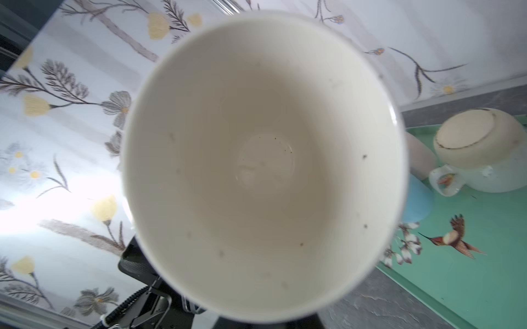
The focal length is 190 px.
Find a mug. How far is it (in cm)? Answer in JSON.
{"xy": [480, 141], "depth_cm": 24.3}
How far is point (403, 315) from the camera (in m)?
0.295
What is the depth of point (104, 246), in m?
0.563
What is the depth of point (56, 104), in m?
0.527
